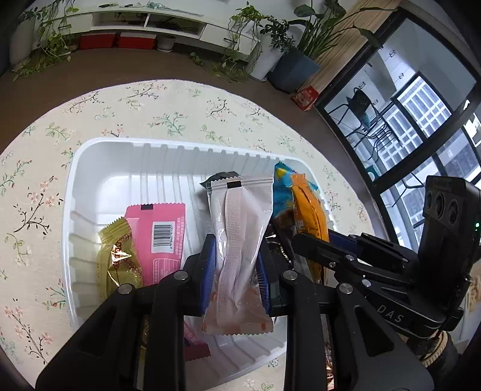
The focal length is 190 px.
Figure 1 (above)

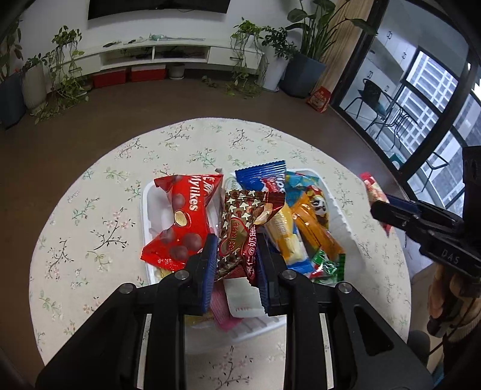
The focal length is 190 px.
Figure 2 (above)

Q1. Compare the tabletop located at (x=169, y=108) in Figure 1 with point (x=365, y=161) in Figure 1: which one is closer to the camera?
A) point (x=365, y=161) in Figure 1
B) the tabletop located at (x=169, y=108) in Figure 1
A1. B) the tabletop located at (x=169, y=108) in Figure 1

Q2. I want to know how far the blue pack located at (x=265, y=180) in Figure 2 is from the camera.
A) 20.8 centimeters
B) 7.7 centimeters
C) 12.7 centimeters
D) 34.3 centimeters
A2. A) 20.8 centimeters

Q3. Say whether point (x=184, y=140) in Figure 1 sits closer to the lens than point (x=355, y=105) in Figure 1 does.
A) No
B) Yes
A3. B) Yes

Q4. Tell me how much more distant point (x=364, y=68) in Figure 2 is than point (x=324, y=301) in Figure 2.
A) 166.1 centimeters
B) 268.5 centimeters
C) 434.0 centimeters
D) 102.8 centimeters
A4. A) 166.1 centimeters

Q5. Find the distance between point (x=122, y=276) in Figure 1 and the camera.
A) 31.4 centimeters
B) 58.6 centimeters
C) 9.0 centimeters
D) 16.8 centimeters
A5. C) 9.0 centimeters

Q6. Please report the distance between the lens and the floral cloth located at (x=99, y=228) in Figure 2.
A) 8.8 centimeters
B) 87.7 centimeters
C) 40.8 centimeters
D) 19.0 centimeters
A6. D) 19.0 centimeters

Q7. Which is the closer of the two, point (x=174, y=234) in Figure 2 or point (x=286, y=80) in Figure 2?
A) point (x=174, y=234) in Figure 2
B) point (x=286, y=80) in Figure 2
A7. A) point (x=174, y=234) in Figure 2

